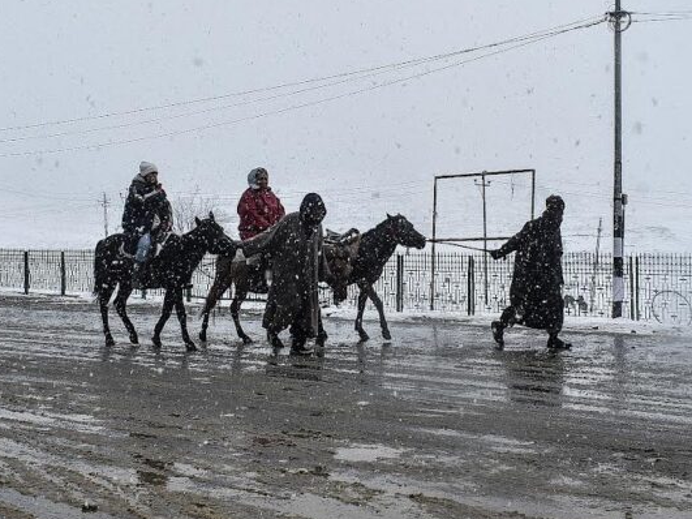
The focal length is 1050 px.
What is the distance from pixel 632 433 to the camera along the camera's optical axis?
23.3 feet

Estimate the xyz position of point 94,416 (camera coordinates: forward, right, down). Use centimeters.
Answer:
(775, -187, 117)

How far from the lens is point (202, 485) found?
5433 millimetres

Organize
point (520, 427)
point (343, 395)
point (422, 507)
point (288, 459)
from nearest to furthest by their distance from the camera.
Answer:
point (422, 507)
point (288, 459)
point (520, 427)
point (343, 395)

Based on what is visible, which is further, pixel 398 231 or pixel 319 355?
pixel 398 231

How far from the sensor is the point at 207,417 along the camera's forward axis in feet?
25.3

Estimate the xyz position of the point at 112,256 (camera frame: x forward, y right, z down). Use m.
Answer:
(14.46, -3.23, -0.04)

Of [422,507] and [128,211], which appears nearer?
[422,507]

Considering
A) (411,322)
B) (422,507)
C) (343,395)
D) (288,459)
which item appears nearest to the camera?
(422,507)

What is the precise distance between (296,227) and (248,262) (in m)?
1.63

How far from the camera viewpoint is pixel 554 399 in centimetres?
887

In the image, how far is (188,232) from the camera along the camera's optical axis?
14156mm

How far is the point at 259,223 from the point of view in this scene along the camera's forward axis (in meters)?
15.7

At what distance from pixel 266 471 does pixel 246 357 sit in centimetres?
674

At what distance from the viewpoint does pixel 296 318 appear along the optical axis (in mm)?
13444

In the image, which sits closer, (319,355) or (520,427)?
(520,427)

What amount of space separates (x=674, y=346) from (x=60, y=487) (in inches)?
443

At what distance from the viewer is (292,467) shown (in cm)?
592

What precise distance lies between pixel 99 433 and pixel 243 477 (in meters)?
1.74

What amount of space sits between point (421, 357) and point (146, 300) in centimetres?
1728

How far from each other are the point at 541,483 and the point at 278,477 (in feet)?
4.57

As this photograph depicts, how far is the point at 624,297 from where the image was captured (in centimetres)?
2391

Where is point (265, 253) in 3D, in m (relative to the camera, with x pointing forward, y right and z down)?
(14.57, -1.12, -0.08)
